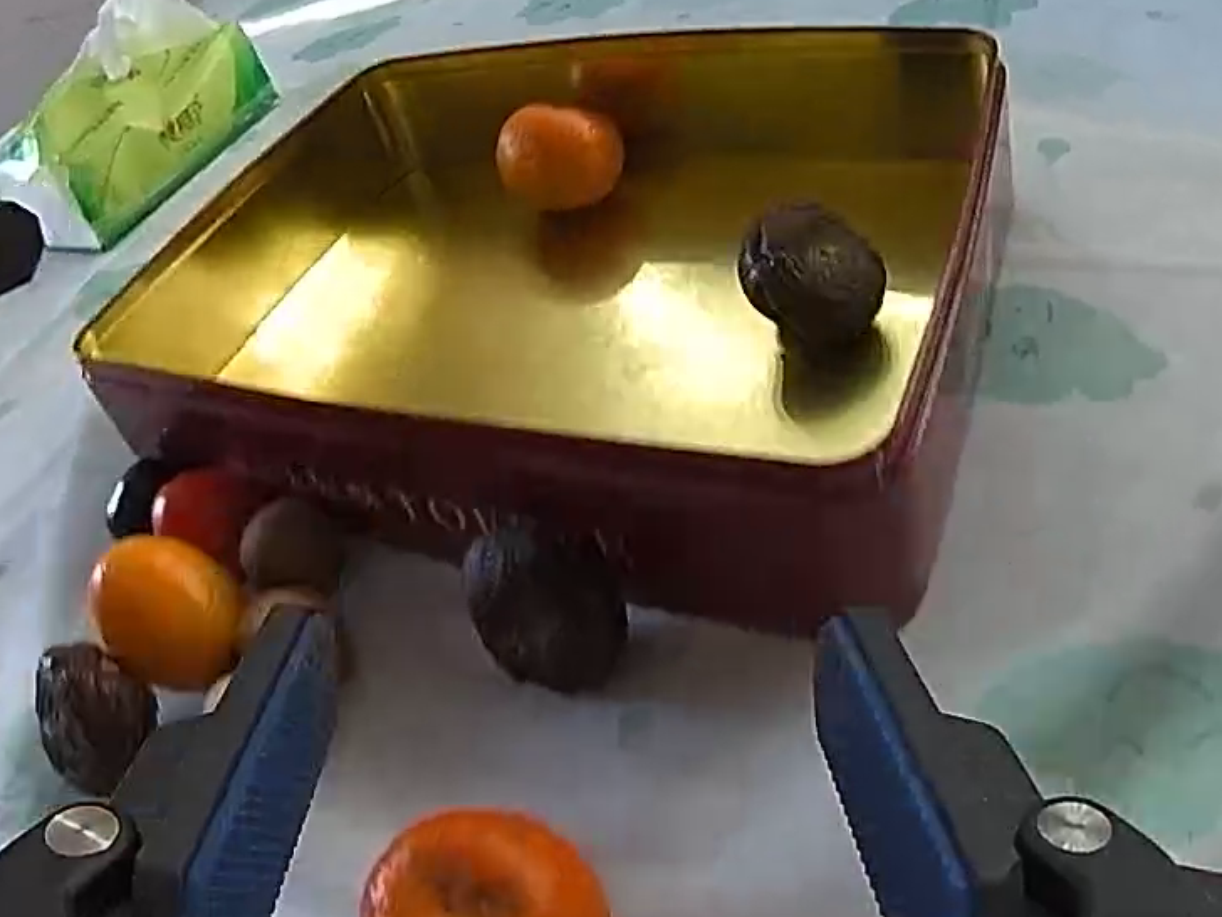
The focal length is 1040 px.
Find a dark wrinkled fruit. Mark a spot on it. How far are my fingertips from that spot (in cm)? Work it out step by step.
Where the fingertips would meet: pixel (582, 648), depth: about 12.9 cm
Dark wrinkled fruit: pixel (546, 602), depth: about 19.7 cm
Forward = object depth - fingertip depth = 19.7 - 12.9 = 6.8 cm
Right of the fingertips: about -0.6 cm
Down from the fingertips: about 1.0 cm
Distance = sqrt(forward^2 + right^2 + down^2) = sqrt(6.8^2 + (-0.6)^2 + 1.0^2) = 6.9 cm
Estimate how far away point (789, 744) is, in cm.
18.2
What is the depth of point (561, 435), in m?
0.19
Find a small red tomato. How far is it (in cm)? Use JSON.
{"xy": [202, 504], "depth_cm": 24.8}
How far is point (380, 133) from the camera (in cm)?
39.1
